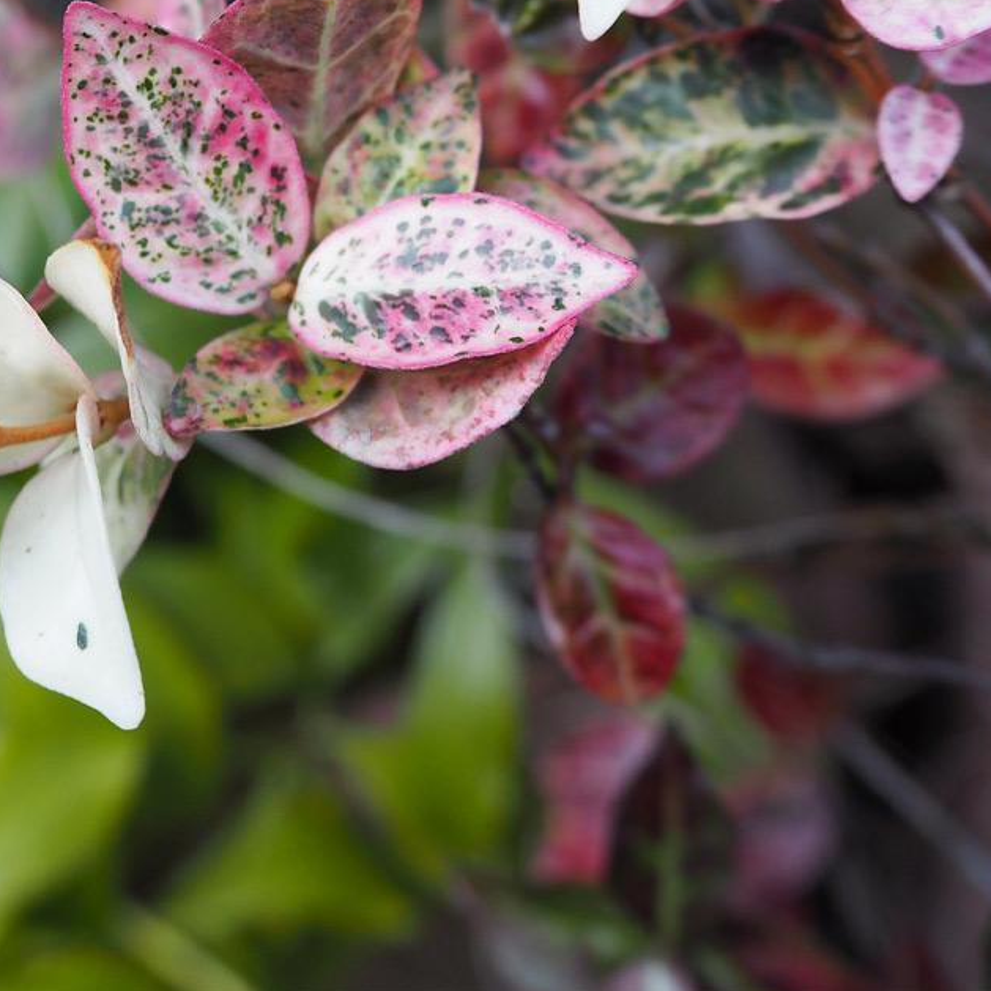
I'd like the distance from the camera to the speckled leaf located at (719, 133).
0.213m
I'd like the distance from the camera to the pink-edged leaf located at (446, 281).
0.190m
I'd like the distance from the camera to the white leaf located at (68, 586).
0.186m
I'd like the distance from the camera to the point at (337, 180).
0.210m
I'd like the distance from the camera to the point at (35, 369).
0.195m
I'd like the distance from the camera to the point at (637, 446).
0.246m
